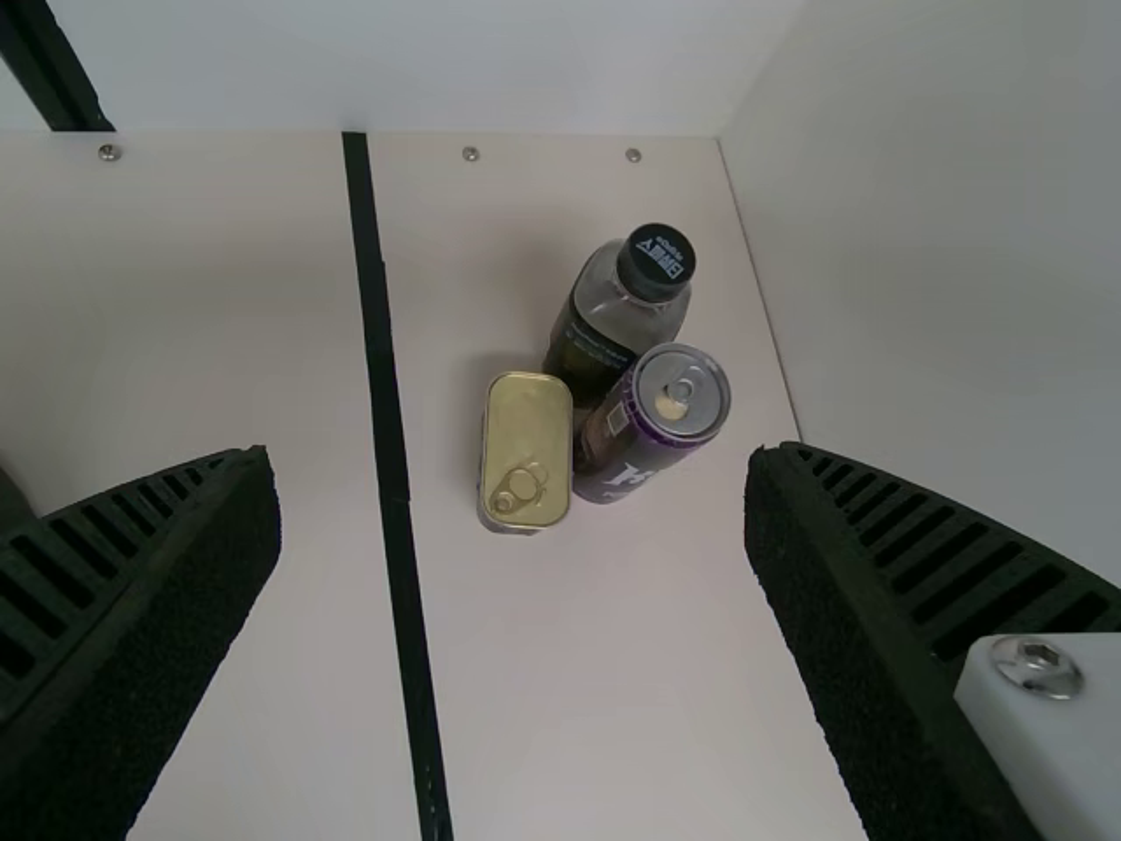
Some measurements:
[request] How broad is the can near <668, 407>? Round it.
[reply] 2 in
[request] What is the Euclidean distance between the can near <668, 407> and the bottle near <627, 298>? Round it.
[reply] 3 in
[request] i need the depth for the bottle near <627, 298>
Round it.
[reply] 15 in
